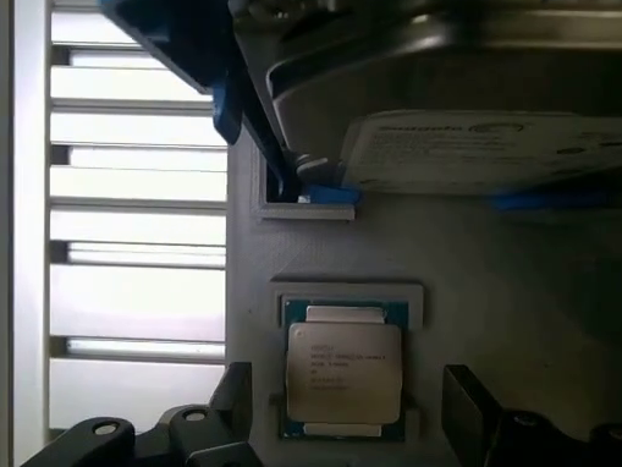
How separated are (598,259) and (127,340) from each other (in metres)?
0.19

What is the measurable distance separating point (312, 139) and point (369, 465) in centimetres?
15.4

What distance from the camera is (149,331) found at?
0.649 feet

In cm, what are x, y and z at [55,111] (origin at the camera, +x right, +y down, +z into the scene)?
(-10.5, -5.0, 19.6)

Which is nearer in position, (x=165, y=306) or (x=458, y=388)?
(x=458, y=388)

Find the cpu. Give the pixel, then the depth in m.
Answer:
(343, 366), 0.175 m

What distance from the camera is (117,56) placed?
196 millimetres

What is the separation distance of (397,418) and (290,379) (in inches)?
1.66

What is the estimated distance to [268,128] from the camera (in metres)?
0.09

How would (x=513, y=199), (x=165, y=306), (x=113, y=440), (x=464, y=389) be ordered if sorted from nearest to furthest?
(x=113, y=440) → (x=464, y=389) → (x=513, y=199) → (x=165, y=306)

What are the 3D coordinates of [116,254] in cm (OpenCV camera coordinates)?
(-8.1, 0.9, 19.9)

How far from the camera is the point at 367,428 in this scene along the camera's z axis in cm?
17.7

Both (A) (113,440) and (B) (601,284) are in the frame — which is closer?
(A) (113,440)

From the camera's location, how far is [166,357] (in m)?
0.20

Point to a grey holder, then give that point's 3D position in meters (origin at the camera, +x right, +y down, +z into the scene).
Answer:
(414, 306), at (0.038, 0.027, 0.178)

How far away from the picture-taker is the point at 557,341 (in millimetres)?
186

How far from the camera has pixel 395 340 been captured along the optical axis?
0.17 metres

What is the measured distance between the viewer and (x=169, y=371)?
198mm

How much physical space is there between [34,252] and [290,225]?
10.8 cm
